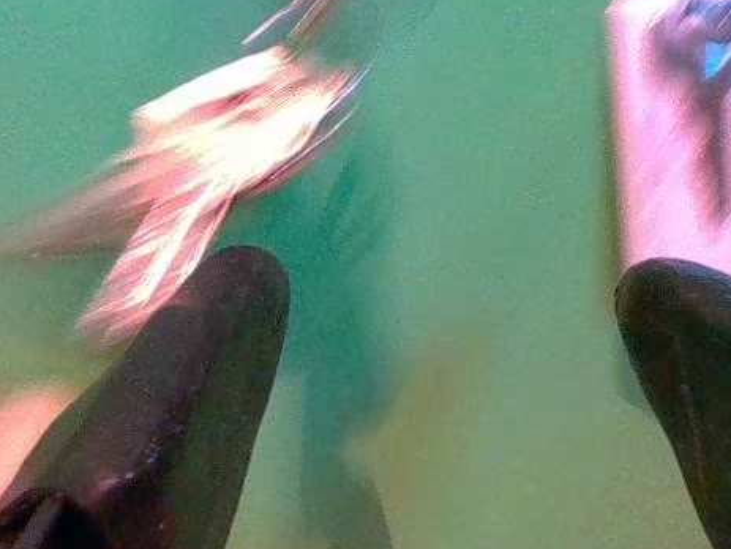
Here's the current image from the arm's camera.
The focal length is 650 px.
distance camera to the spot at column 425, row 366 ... 16.8 cm
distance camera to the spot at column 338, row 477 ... 16.8 cm
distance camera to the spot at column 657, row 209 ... 16.7 cm
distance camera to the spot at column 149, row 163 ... 13.0 cm
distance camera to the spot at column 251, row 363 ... 8.4 cm
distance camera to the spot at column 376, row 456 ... 17.1 cm
